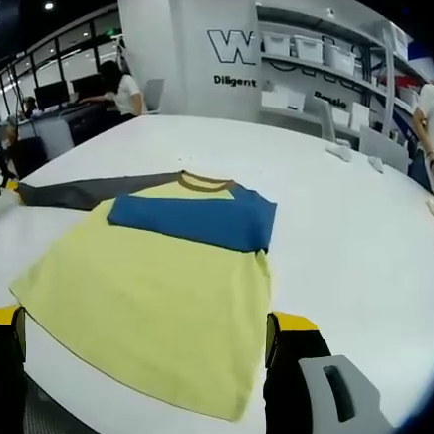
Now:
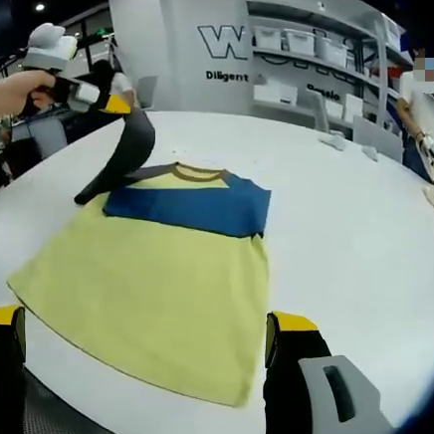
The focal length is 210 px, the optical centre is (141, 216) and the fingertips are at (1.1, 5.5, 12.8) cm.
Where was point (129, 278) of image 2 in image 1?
[131, 289]
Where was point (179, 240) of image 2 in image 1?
[183, 252]
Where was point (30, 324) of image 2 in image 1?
[31, 327]
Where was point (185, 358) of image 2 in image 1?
[183, 371]
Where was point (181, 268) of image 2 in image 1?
[184, 281]
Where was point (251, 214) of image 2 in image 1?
[256, 228]
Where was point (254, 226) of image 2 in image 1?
[258, 241]
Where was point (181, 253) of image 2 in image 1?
[184, 265]
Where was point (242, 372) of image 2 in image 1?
[239, 387]
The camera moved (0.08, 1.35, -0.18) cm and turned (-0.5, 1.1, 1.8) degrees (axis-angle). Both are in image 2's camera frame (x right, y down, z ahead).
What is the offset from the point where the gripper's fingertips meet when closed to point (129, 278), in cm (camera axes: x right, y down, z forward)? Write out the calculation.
Same point in image 1: (131, 289)
Lens distortion: small
Without the rotation = (131, 289) rotated by (0.5, -1.1, -1.8) degrees = (129, 287)
Parallax in y = 287 − 278 = 9 px, too small to triangulate
Depth by eye ≈ 27.2 cm
Right of the camera ≈ -1.6 cm
Down from the camera ≈ 8.3 cm
From the fingertips = (right, down, depth) − fingertips = (-1.6, 8.3, 27.2) − (1.1, 5.5, 12.8) = (-2.7, 2.8, 14.4) cm
If I closed now, would that point be between the fingertips? no
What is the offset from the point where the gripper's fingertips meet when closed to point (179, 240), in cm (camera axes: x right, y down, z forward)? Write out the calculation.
Same point in image 1: (183, 252)
Lens distortion: small
Without the rotation = (183, 252) rotated by (0.5, -1.1, -1.8) degrees = (180, 249)
Parallax in y = 249 − 240 = 9 px, too small to triangulate
Depth by eye ≈ 31.1 cm
Right of the camera = (x − centre x) × depth ÷ focal length = (179 − 141) × 31.1 ÷ 210 = 5.6 cm
Down from the camera = (y − centre y) × depth ÷ focal length = (240 − 216) × 31.1 ÷ 210 = 3.6 cm
From the fingertips = (right, down, depth) − fingertips = (5.6, 3.6, 31.1) − (1.1, 5.5, 12.8) = (4.5, -1.9, 18.3) cm
If I closed now, would that point be between the fingertips? no
